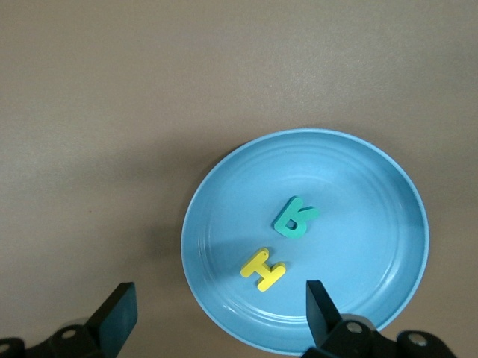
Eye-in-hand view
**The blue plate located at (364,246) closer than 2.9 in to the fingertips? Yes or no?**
no

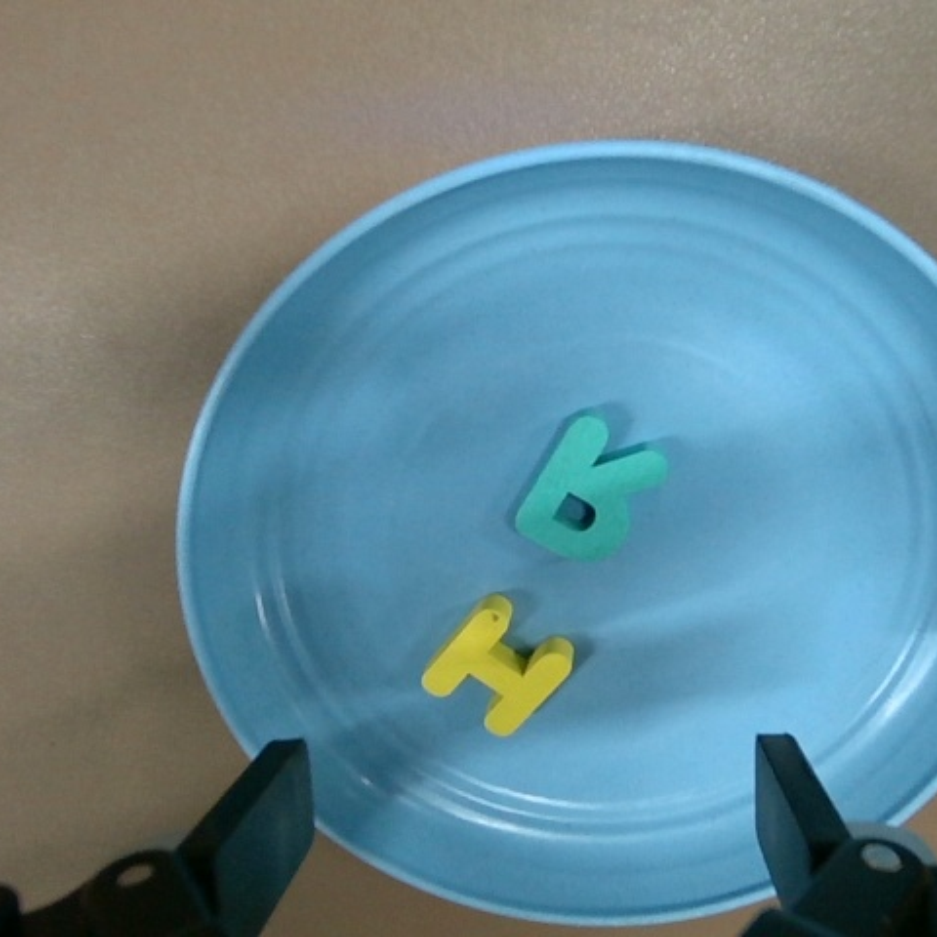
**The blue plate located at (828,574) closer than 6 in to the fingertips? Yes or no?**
yes

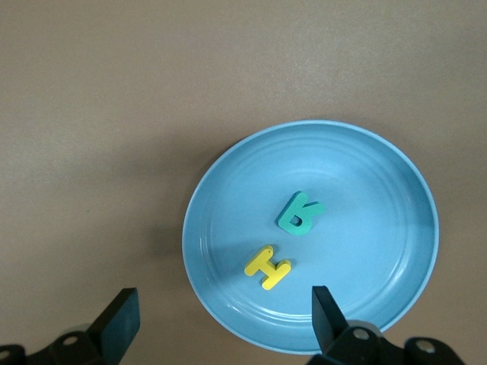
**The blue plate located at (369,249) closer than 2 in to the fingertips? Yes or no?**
no

